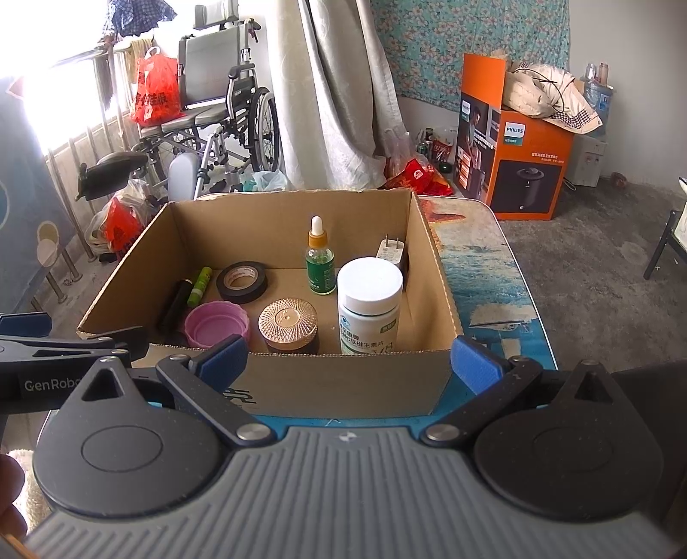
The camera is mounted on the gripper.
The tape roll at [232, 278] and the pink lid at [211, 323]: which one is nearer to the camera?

The pink lid

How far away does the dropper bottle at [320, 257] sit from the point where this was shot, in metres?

About 0.380 metres

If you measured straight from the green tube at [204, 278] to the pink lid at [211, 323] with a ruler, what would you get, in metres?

About 0.082 metres

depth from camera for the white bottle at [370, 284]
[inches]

About 10.5 inches

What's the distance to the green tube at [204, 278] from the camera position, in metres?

About 0.417 metres

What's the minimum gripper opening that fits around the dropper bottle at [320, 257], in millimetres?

About 33 millimetres

